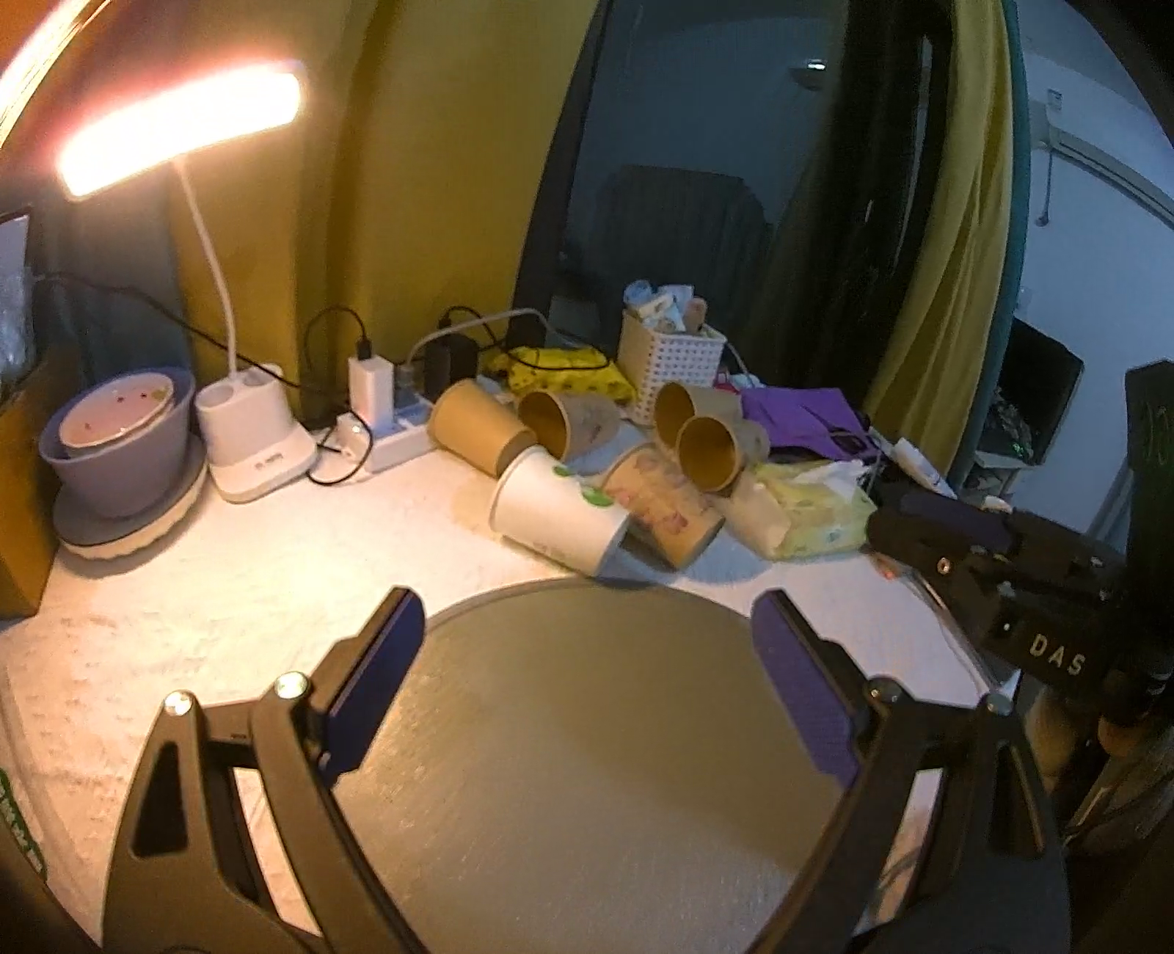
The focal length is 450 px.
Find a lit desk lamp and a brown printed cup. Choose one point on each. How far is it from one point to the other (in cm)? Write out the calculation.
Lit desk lamp: at (249, 439), depth ≈ 31.3 cm
Brown printed cup: at (664, 514), depth ≈ 31.0 cm
Difference across the image ≈ 35.3 cm
Depth difference = 31.3 - 31.0 = 0.3 cm
Total distance = √(difference across the image² + depth difference²) = √(35.3² + 0.3²) = 35.3 cm
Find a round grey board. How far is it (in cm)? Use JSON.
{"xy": [587, 734], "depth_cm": 21.1}
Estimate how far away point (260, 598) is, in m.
0.230
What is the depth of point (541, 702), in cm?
22.3
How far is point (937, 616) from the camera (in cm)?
31.2
